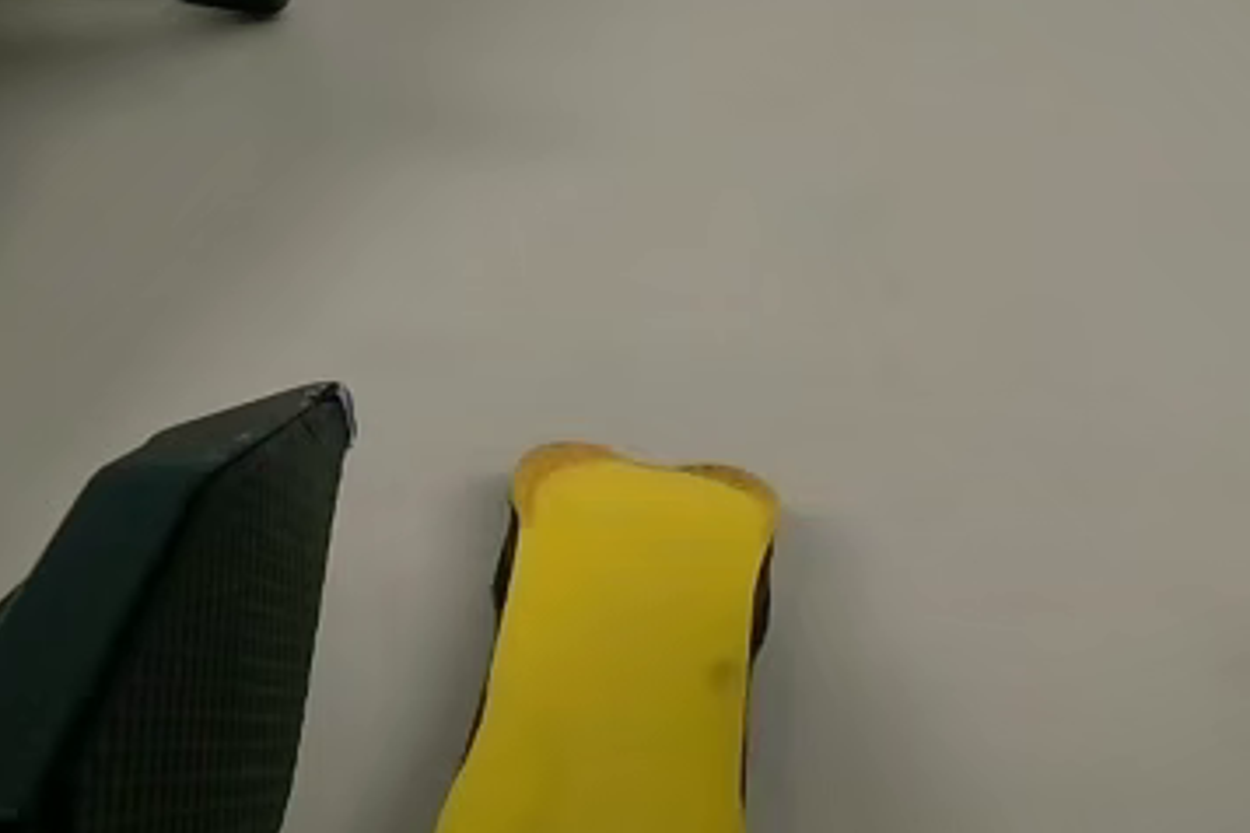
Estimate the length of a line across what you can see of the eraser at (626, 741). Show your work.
Actual size ≈ 3.1 cm
Edges: (473, 719), (747, 760)
Size in pixels = √((747 - 473)² + (760 - 719)²) = 277 px
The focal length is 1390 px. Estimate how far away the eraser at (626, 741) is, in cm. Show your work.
Distance from the camera = focal length × actual size / size in pixels = 1390 × 3.1 / 277 = 15.6 cm
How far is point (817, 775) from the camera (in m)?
0.17
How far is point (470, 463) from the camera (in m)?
0.21
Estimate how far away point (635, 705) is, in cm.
15.7
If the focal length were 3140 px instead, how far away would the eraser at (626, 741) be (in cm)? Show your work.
Distance from the camera = focal length × actual size / size in pixels = 3140 × 3.1 / 277 = 35.1 cm
